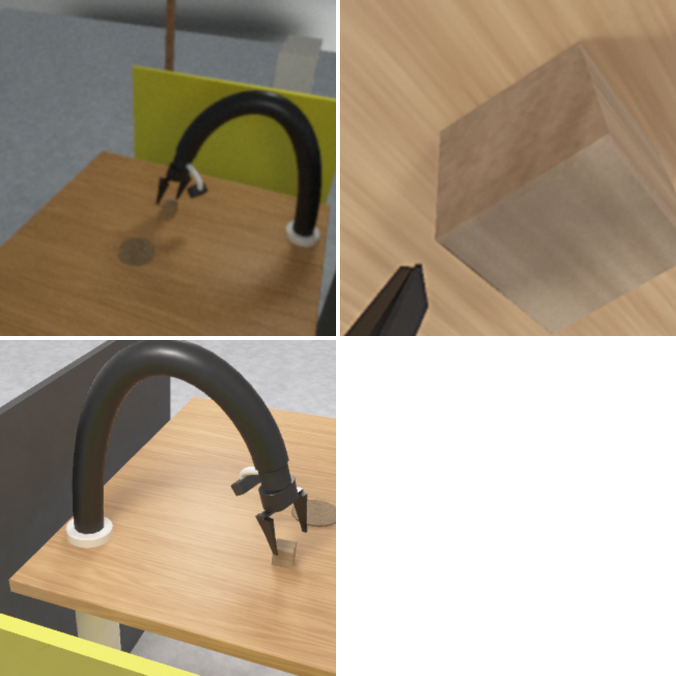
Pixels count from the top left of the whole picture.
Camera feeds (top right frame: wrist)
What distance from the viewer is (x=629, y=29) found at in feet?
0.419

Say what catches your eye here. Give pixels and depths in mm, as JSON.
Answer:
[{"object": "block", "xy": [559, 194], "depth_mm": 106}]

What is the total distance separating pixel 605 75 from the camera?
13.4cm

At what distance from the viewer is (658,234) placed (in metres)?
0.114

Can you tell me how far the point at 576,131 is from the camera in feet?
0.349

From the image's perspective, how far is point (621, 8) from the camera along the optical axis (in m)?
0.125
